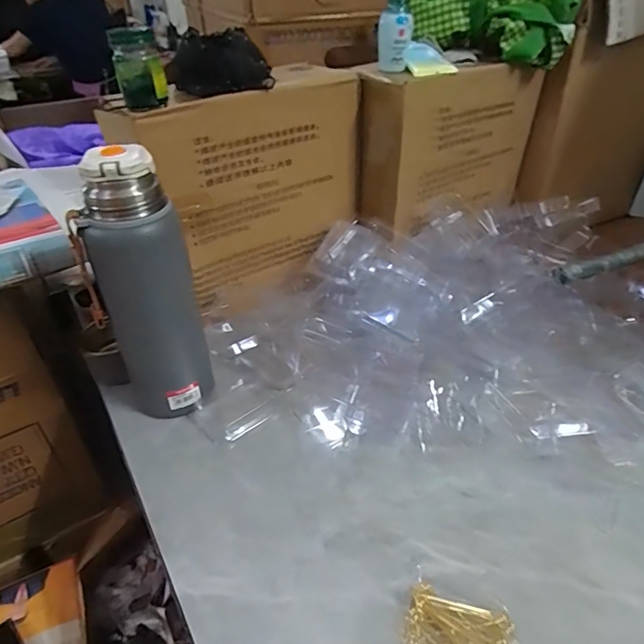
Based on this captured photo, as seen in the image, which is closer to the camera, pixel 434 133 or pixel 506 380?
pixel 506 380

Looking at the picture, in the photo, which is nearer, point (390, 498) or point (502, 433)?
point (390, 498)

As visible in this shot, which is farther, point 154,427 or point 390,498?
point 154,427

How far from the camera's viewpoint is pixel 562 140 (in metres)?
0.71

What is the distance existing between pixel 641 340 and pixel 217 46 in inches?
21.88

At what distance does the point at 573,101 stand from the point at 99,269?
0.69 meters

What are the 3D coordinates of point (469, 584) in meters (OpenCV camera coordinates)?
(0.111, 0.198, 0.362)

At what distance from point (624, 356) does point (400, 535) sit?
12.67 inches

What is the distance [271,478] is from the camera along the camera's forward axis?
434 mm

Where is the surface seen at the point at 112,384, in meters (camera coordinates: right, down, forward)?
(-0.238, 0.071, 0.535)

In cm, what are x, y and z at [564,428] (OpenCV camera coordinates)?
(23.9, 10.5, 46.8)

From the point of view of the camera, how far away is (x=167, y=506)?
408 millimetres

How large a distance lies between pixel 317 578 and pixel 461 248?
45.2 centimetres

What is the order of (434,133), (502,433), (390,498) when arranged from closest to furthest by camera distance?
1. (390,498)
2. (502,433)
3. (434,133)

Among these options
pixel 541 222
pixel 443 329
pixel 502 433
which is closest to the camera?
pixel 502 433

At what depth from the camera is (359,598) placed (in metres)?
0.35

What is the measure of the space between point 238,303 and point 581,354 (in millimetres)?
415

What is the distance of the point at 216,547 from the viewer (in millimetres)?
385

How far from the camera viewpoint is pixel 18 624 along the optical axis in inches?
23.25

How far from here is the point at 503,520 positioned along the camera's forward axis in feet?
1.32

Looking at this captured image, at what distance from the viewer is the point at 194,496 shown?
1.376ft

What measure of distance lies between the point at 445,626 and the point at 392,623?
0.04 meters

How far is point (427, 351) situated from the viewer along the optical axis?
0.52m
